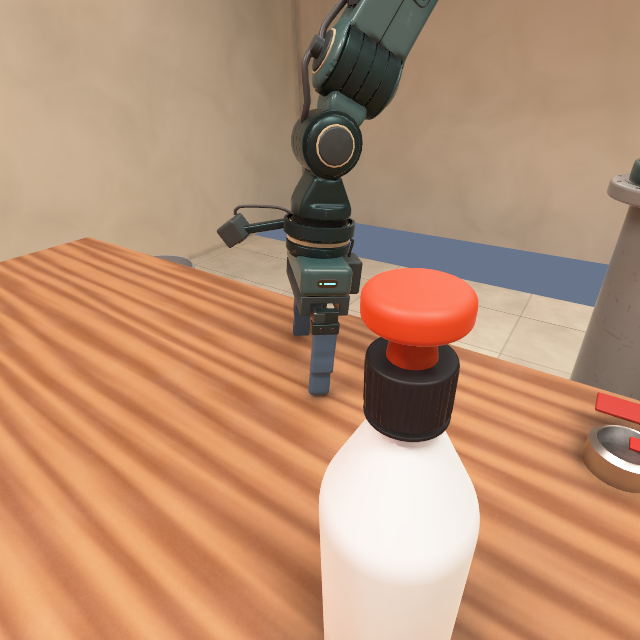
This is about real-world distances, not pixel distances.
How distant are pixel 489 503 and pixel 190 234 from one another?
9.241ft

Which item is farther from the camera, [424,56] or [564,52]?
[424,56]

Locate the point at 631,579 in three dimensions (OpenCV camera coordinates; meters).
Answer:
(0.197, 0.164, 0.259)

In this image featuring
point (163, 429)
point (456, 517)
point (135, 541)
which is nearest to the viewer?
point (456, 517)

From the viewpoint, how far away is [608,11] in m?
2.144

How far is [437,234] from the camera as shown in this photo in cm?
318.6

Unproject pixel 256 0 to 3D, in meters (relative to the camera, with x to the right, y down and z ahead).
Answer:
(-0.430, -2.163, 2.771)

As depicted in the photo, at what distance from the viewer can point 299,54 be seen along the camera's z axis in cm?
320.8

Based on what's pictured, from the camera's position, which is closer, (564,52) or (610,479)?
(610,479)

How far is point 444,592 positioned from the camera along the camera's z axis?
0.485ft

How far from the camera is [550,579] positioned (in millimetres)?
260

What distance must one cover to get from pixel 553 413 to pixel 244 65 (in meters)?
3.151

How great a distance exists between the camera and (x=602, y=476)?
321mm

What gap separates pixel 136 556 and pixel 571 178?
9.866ft

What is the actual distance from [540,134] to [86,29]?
2.578 metres

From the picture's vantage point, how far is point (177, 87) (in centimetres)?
246.7

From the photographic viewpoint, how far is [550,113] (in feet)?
8.085

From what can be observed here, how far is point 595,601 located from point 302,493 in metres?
0.198

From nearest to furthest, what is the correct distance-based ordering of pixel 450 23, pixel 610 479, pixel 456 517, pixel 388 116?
pixel 456 517
pixel 610 479
pixel 450 23
pixel 388 116

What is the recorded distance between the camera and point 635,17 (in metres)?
2.098

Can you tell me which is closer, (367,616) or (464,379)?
(367,616)

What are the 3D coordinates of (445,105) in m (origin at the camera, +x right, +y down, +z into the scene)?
(0.850, -1.452, 2.771)

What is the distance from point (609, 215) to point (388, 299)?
119.69 inches
